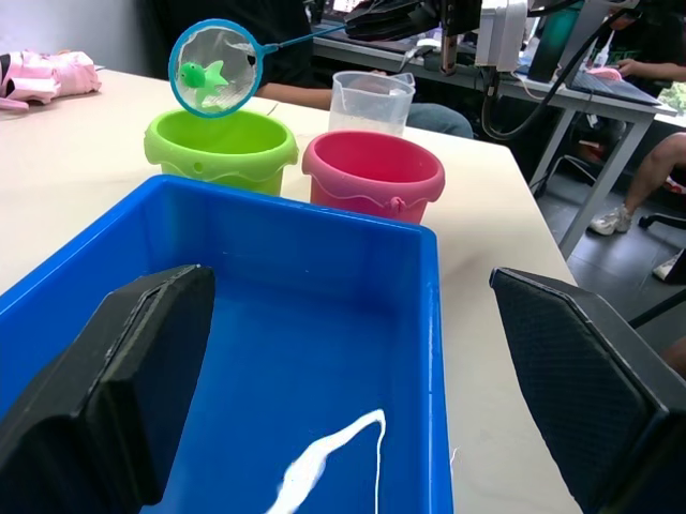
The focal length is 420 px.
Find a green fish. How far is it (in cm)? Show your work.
Location: (198, 79)
Edges: (189, 87), (222, 65)
Apparent size = √((222 − 189)² + (87 − 65)²) = 40 px
True size ≈ 3.3 cm
Distance from the camera = focal length × true size ÷ apparent size = 420 × 3.3 ÷ 40 = 34.6 cm
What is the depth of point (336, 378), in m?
0.264
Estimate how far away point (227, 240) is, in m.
0.325
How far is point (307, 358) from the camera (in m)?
0.274
